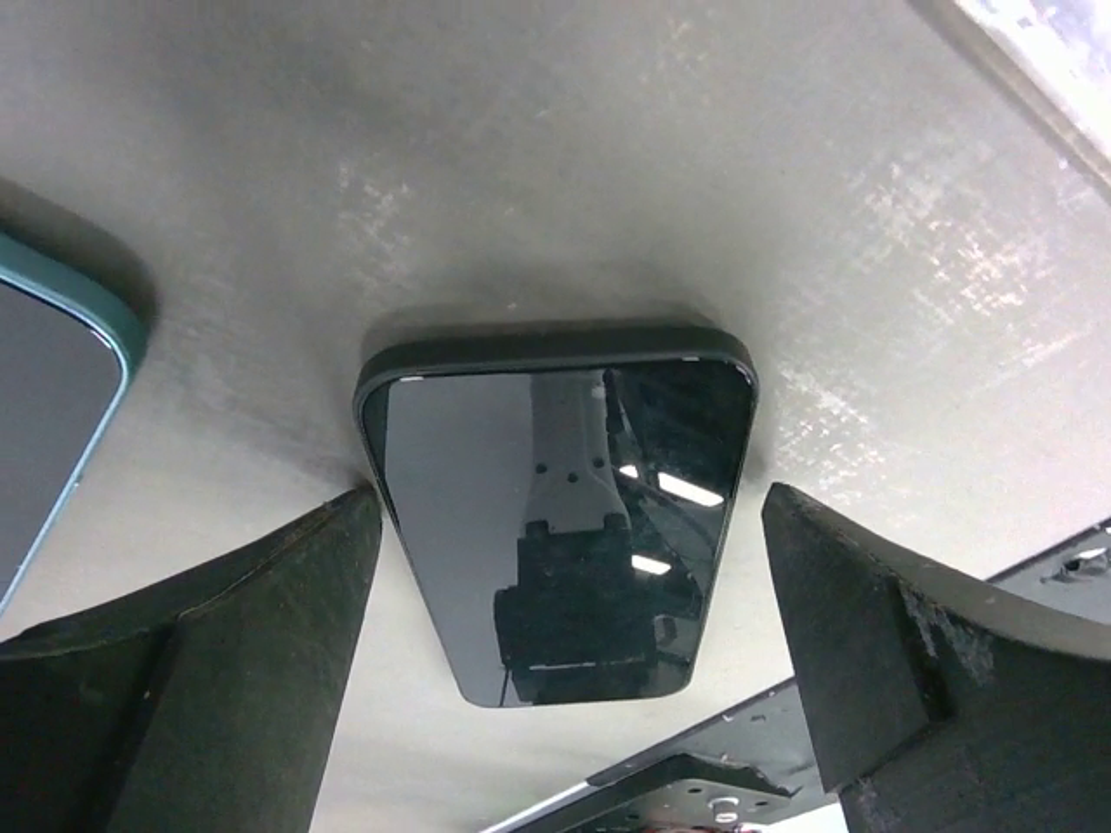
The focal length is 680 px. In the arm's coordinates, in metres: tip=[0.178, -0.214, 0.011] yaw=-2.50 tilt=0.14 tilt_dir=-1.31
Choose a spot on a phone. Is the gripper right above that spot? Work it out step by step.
Phone: pixel (556, 521)
Where the gripper would land: (568, 504)
Gap right in the image ≈ -0.003 m
Gap up in the image ≈ 0.001 m
Image right, in the arm's axes = (cos(yaw), sin(yaw)) = (cos(-2.50), sin(-2.50)) = (-0.801, -0.598)
Image up, in the arm's axes = (-sin(yaw), cos(yaw)) = (0.598, -0.801)
Move = gap right × image right + gap up × image up = -0.003 × (-0.801, -0.598) + 0.001 × (0.598, -0.801) = (0.003, 0.001) m
Target = tip + move = (0.178, -0.214) + (0.003, 0.001) = (0.181, -0.213) m
Distance to move = √(0.003² + 0.001²) = 0.003 m
Lined up (within 0.02 m)? 0.003 < 0.02, so yes
